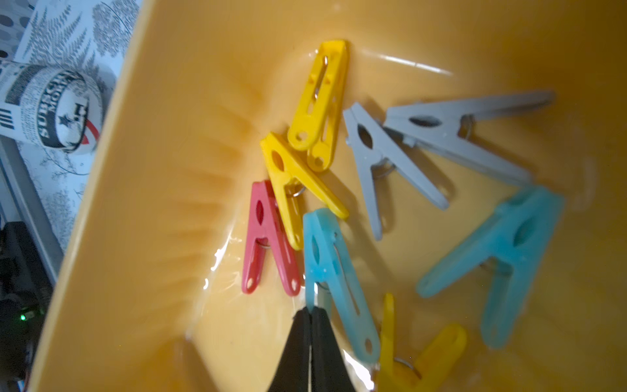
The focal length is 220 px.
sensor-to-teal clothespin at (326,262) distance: 4 in
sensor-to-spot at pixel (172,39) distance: 3 in
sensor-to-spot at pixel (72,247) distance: 3 in
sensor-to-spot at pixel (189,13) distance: 3 in
